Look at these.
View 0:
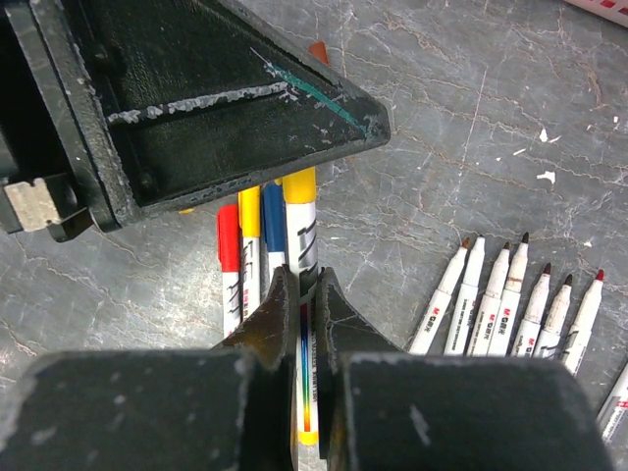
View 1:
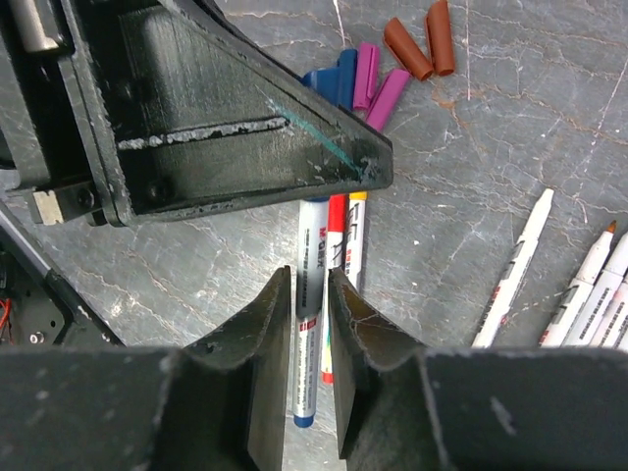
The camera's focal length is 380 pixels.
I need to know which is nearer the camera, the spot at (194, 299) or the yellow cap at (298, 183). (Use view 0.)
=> the yellow cap at (298, 183)
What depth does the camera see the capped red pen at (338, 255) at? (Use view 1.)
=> around 24.7 centimeters
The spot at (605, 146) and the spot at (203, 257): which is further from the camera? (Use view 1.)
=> the spot at (203, 257)
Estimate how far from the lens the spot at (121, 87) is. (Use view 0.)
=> around 9.0 centimeters
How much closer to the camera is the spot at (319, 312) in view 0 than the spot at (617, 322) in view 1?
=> 9.6 centimeters
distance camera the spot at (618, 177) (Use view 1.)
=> around 20.5 centimeters
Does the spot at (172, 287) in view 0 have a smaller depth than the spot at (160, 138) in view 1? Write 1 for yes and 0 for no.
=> 0
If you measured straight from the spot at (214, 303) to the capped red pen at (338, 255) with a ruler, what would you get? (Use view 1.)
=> around 10.6 centimeters
